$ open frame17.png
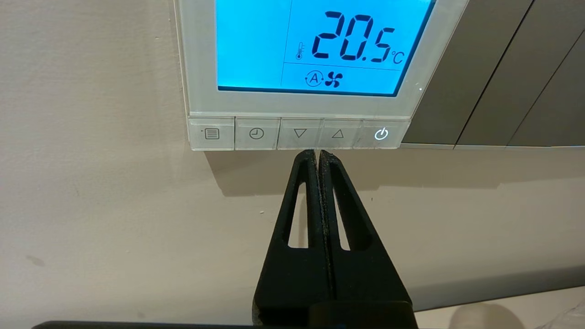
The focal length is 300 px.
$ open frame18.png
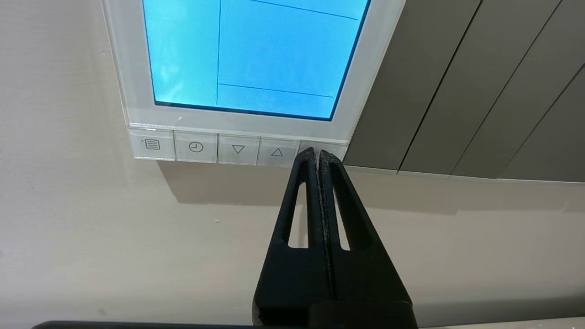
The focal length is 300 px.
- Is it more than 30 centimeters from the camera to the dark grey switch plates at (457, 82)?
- nope
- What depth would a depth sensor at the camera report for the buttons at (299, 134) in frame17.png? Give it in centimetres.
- 11.2 centimeters
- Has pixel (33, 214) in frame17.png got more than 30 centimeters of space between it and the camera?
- nope
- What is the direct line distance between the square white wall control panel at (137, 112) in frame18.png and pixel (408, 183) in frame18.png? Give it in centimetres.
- 14.1 centimeters
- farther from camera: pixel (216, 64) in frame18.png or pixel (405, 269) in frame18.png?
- pixel (405, 269) in frame18.png
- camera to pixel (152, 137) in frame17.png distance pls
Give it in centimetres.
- 12.2 centimeters
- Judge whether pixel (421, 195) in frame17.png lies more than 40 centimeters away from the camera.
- nope
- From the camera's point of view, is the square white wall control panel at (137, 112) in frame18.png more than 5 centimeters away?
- yep
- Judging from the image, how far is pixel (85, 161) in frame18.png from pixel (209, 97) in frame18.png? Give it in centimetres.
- 7.6 centimeters
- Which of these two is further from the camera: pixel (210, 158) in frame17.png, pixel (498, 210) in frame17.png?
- pixel (498, 210) in frame17.png
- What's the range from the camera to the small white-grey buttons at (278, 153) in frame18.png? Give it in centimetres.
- 12.2 centimeters
